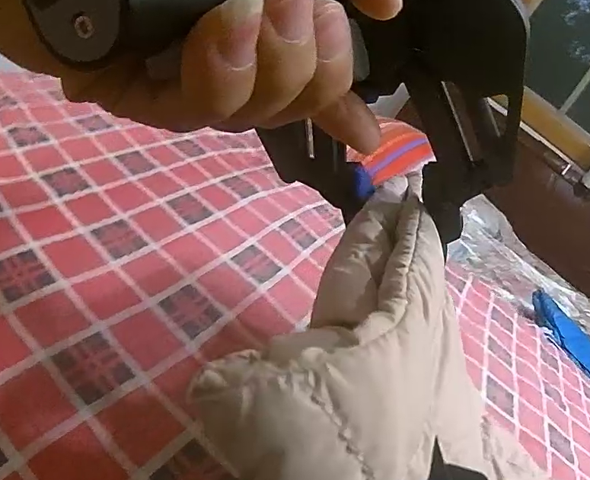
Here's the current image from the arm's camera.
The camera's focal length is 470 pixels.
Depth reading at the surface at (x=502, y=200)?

285 cm

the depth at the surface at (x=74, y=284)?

29 cm

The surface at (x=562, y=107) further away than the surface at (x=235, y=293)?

yes

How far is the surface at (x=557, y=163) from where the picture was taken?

265 cm

